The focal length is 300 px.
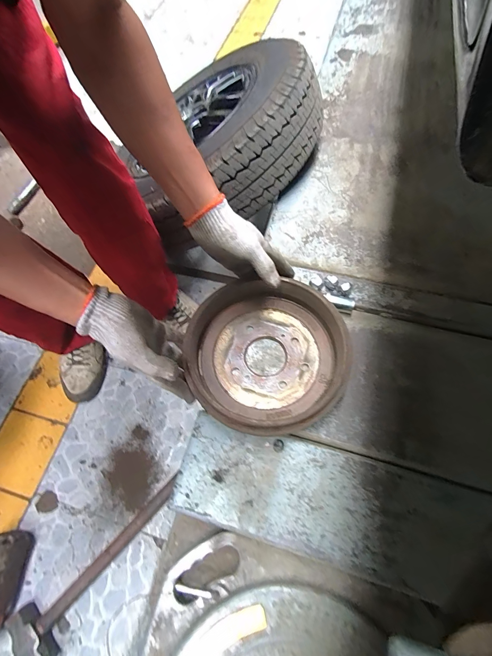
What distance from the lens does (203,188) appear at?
0.396m

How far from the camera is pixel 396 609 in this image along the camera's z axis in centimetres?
38.6

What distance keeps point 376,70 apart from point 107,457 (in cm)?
122.2

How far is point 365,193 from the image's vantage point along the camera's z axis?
26.15 inches

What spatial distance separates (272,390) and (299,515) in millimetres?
177

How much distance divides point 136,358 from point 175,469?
14.97 inches

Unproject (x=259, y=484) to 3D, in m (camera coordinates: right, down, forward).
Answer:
(0.020, 0.226, 0.439)

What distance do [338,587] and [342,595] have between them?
0.058ft

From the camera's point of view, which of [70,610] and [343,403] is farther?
[70,610]

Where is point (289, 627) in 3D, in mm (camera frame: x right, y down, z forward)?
(53, 364, 368)

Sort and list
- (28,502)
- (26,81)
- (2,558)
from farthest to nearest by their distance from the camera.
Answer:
(28,502)
(2,558)
(26,81)

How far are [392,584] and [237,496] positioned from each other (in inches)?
8.61

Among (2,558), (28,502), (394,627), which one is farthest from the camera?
(28,502)

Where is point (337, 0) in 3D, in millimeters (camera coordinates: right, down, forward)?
(520, -1871, 1728)

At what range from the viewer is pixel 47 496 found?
2.070 feet

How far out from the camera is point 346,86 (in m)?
0.837

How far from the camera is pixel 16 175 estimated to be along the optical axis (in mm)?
1033

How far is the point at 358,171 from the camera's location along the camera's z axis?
697 mm

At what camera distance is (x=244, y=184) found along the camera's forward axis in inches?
23.07

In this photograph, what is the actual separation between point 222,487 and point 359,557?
0.656 ft

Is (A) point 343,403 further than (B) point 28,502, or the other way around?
(B) point 28,502

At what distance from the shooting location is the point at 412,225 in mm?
617

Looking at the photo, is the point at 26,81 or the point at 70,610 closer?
the point at 26,81
